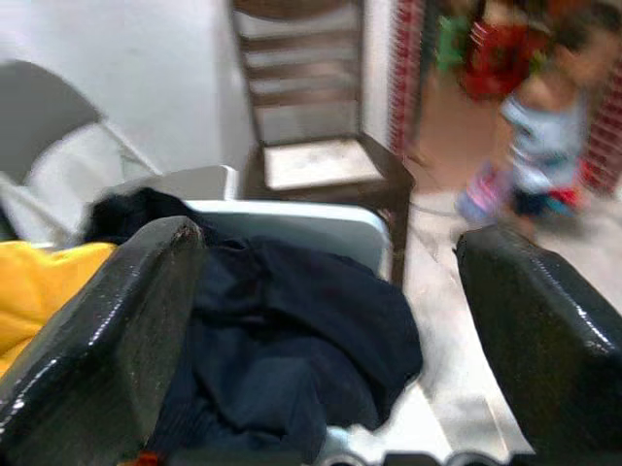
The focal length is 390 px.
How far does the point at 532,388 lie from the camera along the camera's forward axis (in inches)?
2.86

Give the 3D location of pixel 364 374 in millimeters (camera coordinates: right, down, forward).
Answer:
(46, 121, 334)

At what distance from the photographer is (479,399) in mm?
929

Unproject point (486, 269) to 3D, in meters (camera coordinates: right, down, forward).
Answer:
(0.039, 0.009, 0.088)

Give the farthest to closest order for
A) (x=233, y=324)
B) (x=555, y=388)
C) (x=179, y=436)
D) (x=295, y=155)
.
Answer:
(x=295, y=155)
(x=233, y=324)
(x=179, y=436)
(x=555, y=388)

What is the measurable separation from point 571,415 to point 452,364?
1.051 metres

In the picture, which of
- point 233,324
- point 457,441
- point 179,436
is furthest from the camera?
point 457,441

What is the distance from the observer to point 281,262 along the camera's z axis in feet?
1.187

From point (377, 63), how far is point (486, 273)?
1257 millimetres

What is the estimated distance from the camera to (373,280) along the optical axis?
381mm

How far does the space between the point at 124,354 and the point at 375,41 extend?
4.215 ft

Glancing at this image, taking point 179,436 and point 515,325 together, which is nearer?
point 515,325

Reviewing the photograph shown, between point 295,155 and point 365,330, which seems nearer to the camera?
point 365,330

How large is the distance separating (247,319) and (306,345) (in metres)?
0.053

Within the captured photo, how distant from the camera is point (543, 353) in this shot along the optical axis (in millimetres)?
69

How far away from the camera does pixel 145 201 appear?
389 mm

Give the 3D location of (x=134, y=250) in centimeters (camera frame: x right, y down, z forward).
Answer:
(-3.3, 0.4, 7.5)

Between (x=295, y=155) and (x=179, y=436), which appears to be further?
(x=295, y=155)

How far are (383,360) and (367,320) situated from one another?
0.119 ft

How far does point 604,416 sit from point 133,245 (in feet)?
0.279

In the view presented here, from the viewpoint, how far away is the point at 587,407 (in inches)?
2.43

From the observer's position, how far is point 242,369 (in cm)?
30.4

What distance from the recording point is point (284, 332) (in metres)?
0.335
